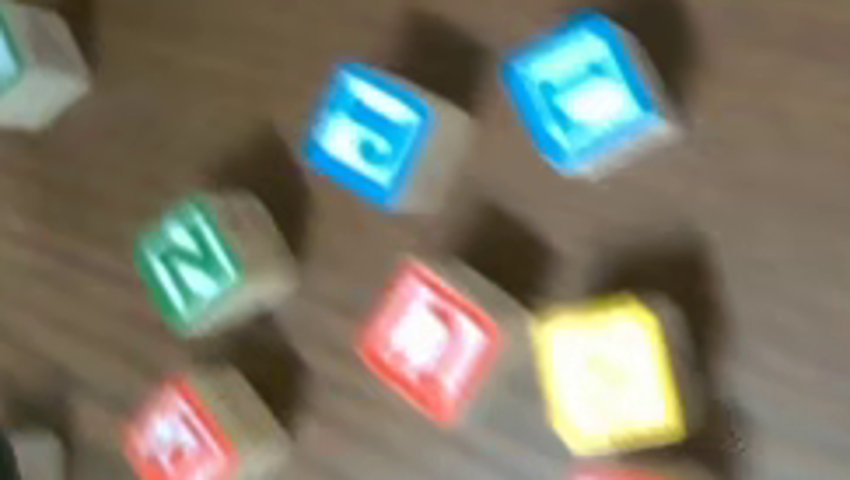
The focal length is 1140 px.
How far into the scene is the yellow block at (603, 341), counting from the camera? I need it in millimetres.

about 277mm

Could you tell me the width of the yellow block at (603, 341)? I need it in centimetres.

about 3.2cm

